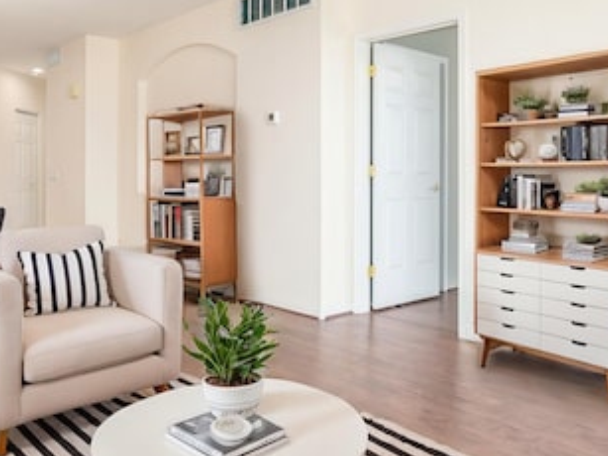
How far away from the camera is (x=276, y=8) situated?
4.76m

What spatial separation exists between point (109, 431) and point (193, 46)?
15.3ft

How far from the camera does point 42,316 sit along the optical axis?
2.84 meters

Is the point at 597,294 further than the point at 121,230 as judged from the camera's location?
No

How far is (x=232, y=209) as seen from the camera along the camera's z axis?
5334mm

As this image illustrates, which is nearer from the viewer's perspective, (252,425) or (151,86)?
(252,425)

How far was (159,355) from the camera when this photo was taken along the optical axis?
2905mm

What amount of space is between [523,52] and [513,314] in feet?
5.06

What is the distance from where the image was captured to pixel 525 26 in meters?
3.64

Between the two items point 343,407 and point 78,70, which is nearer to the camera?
point 343,407

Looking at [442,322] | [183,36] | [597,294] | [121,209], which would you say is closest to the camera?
[597,294]

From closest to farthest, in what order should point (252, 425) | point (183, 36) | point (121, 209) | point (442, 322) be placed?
point (252, 425) < point (442, 322) < point (183, 36) < point (121, 209)

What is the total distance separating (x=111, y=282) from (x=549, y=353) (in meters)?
2.30

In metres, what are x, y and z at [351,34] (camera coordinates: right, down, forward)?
(0.37, -1.51, 4.63)

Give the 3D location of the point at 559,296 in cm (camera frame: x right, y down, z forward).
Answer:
(130, 33, 327)

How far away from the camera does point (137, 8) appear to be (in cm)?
561

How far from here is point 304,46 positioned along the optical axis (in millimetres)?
4604

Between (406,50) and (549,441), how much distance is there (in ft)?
10.5

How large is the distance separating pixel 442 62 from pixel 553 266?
2600 millimetres

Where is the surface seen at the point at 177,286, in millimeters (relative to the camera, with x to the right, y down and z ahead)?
(-601, 264, 2902)

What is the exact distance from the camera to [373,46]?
15.3ft

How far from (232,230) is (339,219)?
43.0 inches

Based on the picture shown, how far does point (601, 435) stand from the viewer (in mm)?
2764
